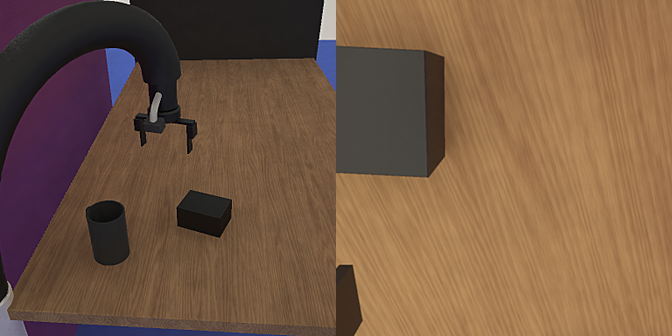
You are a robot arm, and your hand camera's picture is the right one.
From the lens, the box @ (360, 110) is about 16.9 centimeters away.
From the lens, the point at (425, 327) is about 28.2 centimeters away.
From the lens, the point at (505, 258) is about 25.9 centimeters away.
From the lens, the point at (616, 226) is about 24.9 centimeters away.
